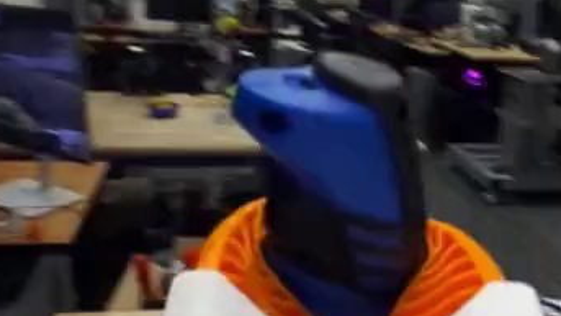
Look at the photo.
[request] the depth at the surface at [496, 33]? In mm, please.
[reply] 4201
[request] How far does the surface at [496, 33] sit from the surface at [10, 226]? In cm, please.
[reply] 360.8
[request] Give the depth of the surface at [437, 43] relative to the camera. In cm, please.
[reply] 435.5
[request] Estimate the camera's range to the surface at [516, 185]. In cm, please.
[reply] 348.0
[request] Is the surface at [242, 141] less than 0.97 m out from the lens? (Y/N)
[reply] N
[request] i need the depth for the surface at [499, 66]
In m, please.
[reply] 3.888
